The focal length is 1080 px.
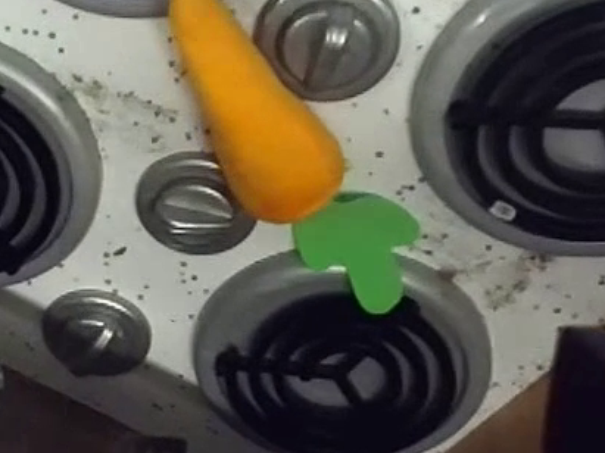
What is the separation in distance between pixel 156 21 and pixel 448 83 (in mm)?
111

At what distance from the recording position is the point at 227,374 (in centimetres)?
50.5

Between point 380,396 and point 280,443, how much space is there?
0.060 m

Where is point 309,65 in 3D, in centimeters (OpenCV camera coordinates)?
(0.2, -5.9, 40.4)

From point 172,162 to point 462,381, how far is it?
0.161m

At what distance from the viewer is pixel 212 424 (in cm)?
54.7

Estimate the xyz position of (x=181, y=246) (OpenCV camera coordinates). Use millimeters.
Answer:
(-53, 9, 473)

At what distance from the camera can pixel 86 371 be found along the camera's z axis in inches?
20.71

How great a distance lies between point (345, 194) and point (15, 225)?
146mm

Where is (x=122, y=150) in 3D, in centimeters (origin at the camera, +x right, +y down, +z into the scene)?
(-7.6, -3.2, 45.6)

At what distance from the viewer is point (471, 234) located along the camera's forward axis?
1.491ft

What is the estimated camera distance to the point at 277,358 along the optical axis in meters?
0.494

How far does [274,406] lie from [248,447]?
5.4 centimetres

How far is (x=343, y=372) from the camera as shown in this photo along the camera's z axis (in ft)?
1.619

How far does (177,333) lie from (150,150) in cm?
10.2

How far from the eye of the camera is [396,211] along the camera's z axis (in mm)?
446

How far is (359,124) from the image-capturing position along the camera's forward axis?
427mm

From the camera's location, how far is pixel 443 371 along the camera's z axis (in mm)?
490
